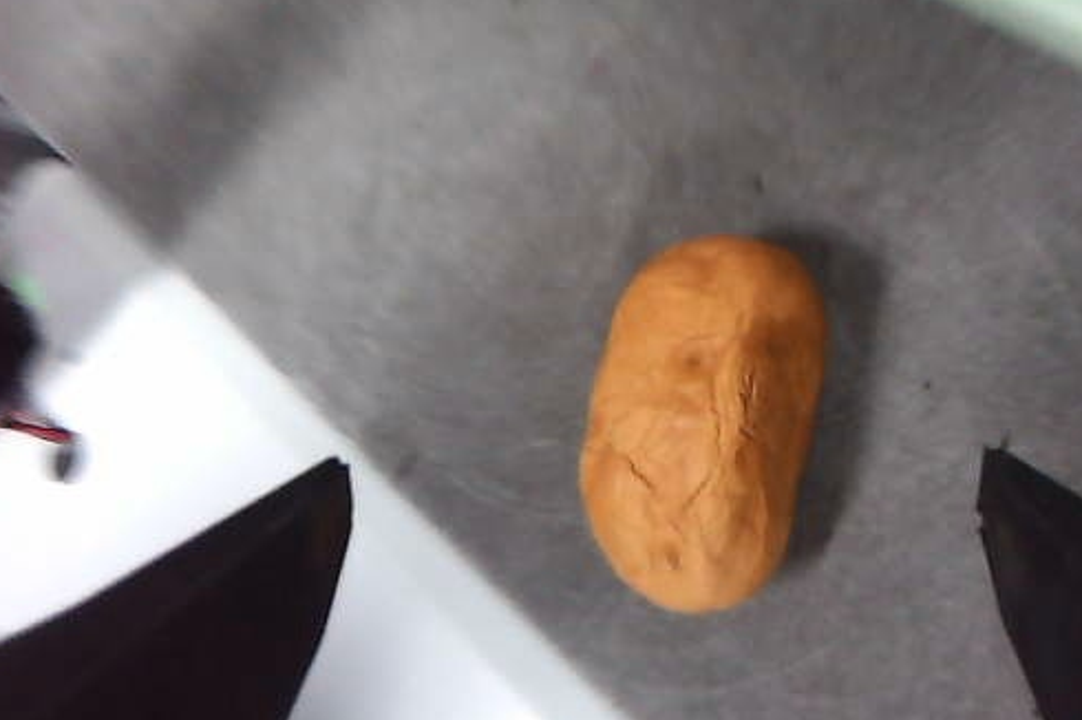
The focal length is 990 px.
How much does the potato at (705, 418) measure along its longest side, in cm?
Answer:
Approximately 9.1 centimeters.
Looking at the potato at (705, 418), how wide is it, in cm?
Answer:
Approximately 5.7 centimeters.
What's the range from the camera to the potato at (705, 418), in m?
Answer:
About 0.232 meters.
